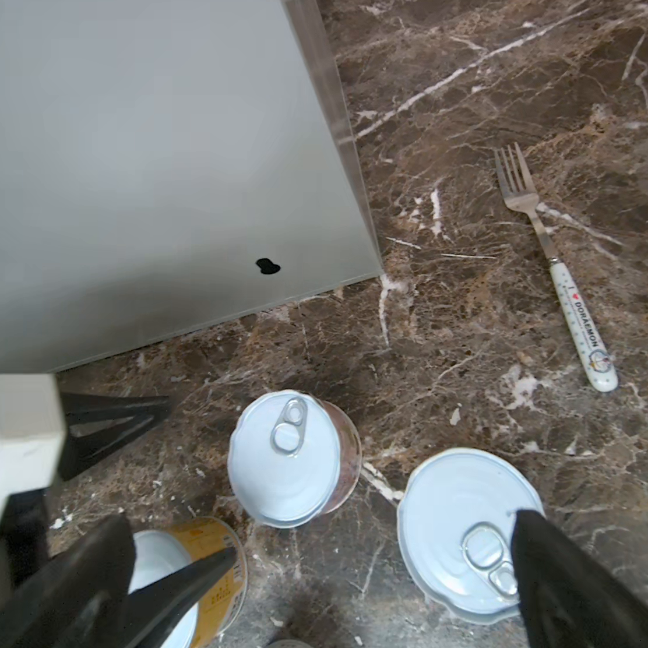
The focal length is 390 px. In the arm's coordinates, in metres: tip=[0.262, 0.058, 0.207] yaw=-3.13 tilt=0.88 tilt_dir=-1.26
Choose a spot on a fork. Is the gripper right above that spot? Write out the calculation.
Fork: at (549, 254)
Where the gripper would land: (399, 495)
Offset right in the picture ~ 0.108 m
Offset up in the picture ~ 0.142 m
Picture right, in the arm's axes = (cos(yaw), sin(yaw)) = (cos(-3.13), sin(-3.13)) = (-1.000, -0.012)
Picture up, in the arm's axes = (-sin(yaw), cos(yaw)) = (0.012, -1.000)
Move = offset right * picture right + offset up * picture up = 0.108 * (-1.000, -0.012) + 0.142 * (0.012, -1.000) = (-0.106, -0.143) m
New position = tip + move = (0.262, 0.058) + (-0.106, -0.143) = (0.156, -0.085) m
Distance to move = sqrt((-0.106)**2 + (-0.143)**2) = 0.178 m
Lined up (within 0.02 m)? 0.178 >= 0.02, so no
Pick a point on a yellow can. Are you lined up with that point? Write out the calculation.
Yellow can: at (222, 604)
Where the gripper would land: (399, 495)
Offset right in the picture ~ -0.129 m
Offset up in the picture ~ -0.067 m
Picture right, in the arm's axes = (cos(yaw), sin(yaw)) = (cos(-3.13), sin(-3.13)) = (-1.000, -0.012)
Picture up, in the arm's axes = (-sin(yaw), cos(yaw)) = (0.012, -1.000)
Move = offset right * picture right + offset up * picture up = -0.129 * (-1.000, -0.012) + (-0.067) * (0.012, -1.000) = (0.128, 0.069) m
New position = tip + move = (0.262, 0.058) + (0.128, 0.069) = (0.390, 0.127) m
Distance to move = sqrt(0.128**2 + 0.069**2) = 0.145 m
Lined up (within 0.02 m)? 0.145 >= 0.02, so no
